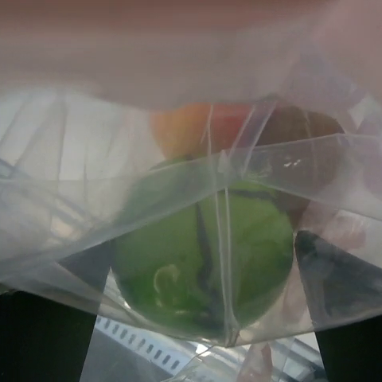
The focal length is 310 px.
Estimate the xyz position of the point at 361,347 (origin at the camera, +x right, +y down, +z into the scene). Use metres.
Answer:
(0.048, 0.044, 0.084)

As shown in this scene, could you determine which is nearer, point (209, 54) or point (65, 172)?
point (209, 54)

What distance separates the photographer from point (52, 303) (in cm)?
9.5

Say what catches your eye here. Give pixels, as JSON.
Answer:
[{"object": "peach-orange fruit", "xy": [183, 128]}, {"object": "bag", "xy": [76, 200]}]

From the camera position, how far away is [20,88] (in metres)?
0.28

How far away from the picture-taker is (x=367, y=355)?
0.265 feet

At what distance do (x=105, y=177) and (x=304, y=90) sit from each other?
0.18 metres

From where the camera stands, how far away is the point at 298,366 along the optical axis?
299mm

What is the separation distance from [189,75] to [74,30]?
0.09 meters

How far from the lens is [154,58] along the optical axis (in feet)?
0.82

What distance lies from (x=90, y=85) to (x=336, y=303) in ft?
0.83

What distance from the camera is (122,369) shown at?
0.38m

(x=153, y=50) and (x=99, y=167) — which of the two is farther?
(x=99, y=167)

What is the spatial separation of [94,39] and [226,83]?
0.355 feet

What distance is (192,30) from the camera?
230 mm

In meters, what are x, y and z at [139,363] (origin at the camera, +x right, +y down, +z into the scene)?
(-0.060, 0.202, 0.364)

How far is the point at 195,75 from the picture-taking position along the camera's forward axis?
252 mm

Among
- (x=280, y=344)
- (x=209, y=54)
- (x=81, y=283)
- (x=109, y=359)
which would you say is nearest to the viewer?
(x=81, y=283)
